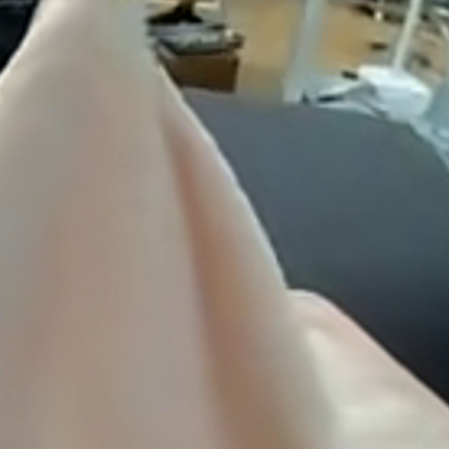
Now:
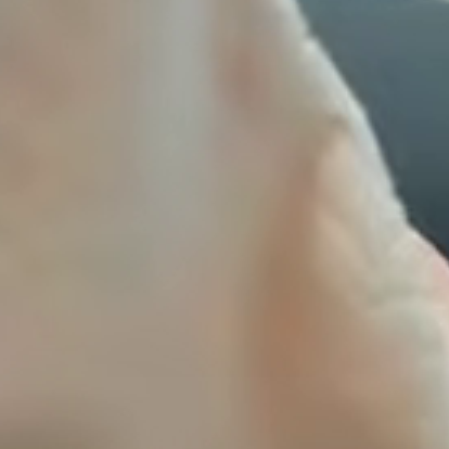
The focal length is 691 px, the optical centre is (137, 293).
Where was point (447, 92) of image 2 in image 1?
[378, 202]
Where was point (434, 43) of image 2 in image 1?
[373, 163]
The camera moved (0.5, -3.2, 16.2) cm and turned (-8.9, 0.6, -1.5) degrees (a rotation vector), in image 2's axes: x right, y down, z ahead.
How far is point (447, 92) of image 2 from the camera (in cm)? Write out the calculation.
Match in image 1: (378, 202)
Lens distortion: too large to triangulate
Estimated depth: about 43.7 cm
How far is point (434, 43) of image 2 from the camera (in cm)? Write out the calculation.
Match in image 1: (373, 163)
Lens distortion: too large to triangulate
Estimated depth: about 49.0 cm
